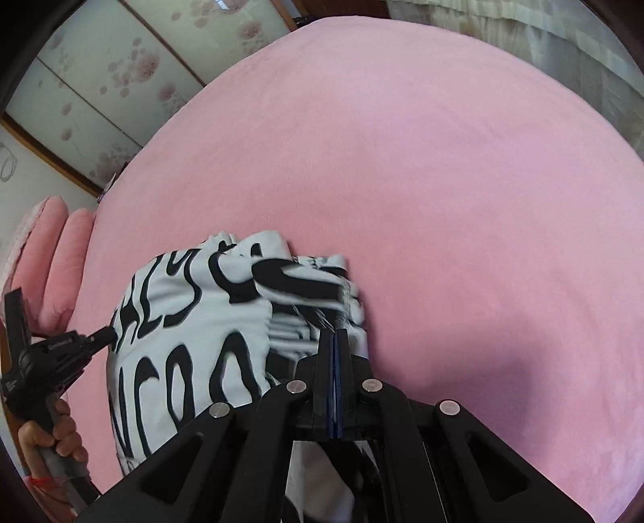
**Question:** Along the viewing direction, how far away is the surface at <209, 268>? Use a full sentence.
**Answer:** From where the picture was taken, the surface at <209, 268> is about 7.5 in away.

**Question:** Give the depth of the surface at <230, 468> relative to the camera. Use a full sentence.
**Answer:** The distance between the lens and the surface at <230, 468> is 2.0 in.

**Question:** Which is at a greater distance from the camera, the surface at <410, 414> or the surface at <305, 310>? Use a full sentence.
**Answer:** Of the pair the surface at <410, 414> and the surface at <305, 310>, the one farther out is the surface at <305, 310>.

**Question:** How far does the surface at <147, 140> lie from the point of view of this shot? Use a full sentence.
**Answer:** Seen from the camera, the surface at <147, 140> lies at a depth of 60.7 in.

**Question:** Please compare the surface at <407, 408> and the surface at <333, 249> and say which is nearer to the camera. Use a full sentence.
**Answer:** Weighing the surface at <407, 408> against the surface at <333, 249> for camera distance, the nearer is the surface at <407, 408>.

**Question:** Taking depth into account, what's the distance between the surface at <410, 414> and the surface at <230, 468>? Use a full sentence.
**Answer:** Measured point to point, the surface at <410, 414> and the surface at <230, 468> are 2.2 in apart.

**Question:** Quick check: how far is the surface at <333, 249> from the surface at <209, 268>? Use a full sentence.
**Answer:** Measured in 3D, the distance from the surface at <333, 249> to the surface at <209, 268> is 4.1 in.

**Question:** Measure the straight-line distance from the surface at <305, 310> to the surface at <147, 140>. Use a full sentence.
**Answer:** The surface at <305, 310> and the surface at <147, 140> sit about 96.8 in from each other.

